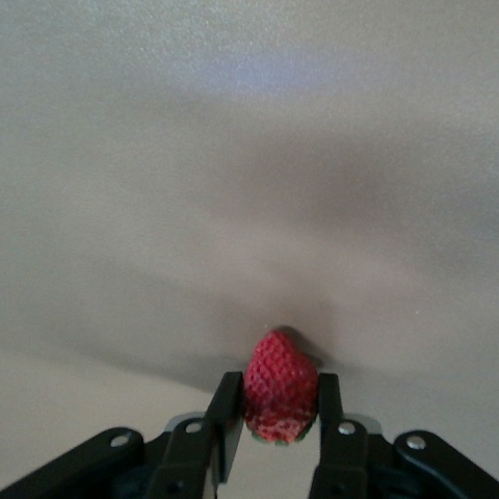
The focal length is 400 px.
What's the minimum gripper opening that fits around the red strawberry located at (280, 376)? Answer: Approx. 0.026 m
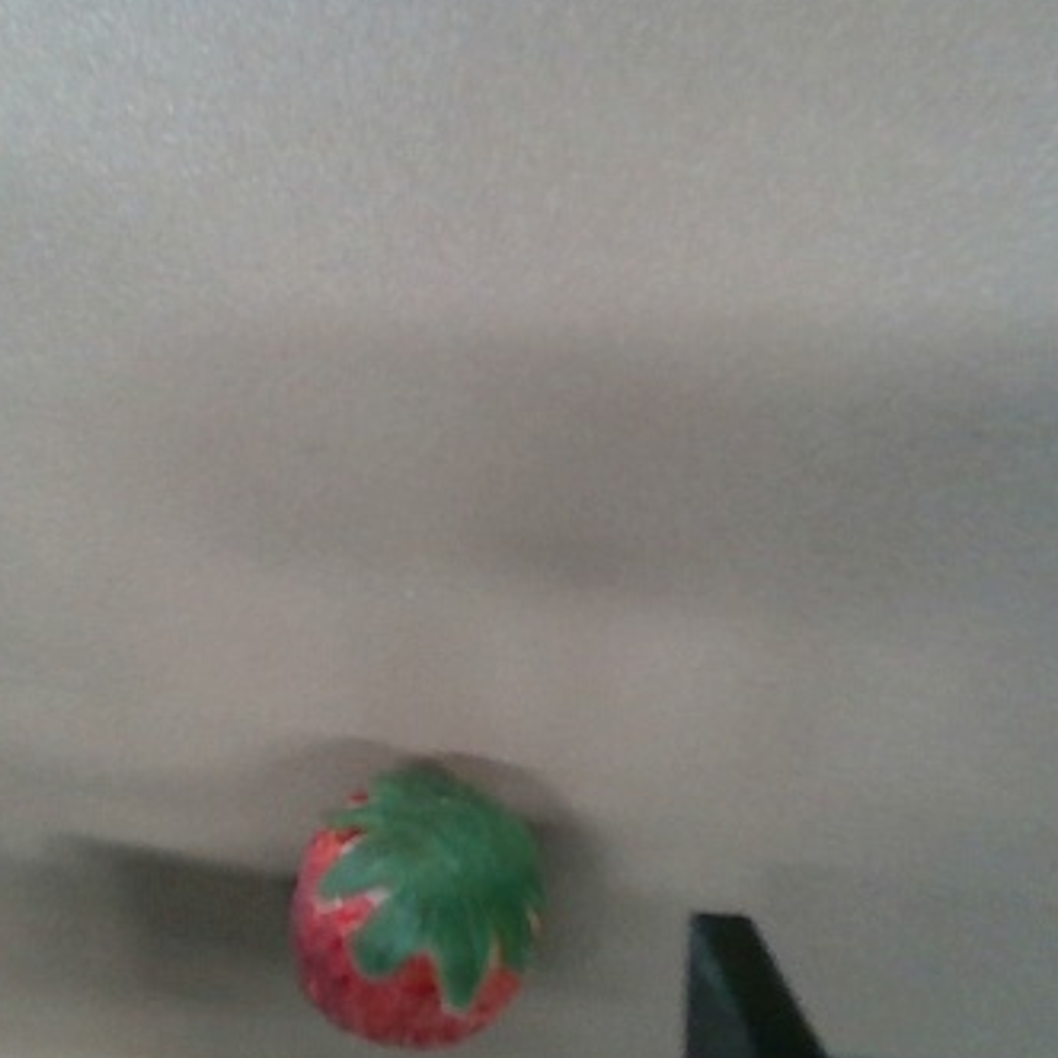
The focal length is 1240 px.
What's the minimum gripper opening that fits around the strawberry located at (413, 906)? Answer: Approx. 0.029 m
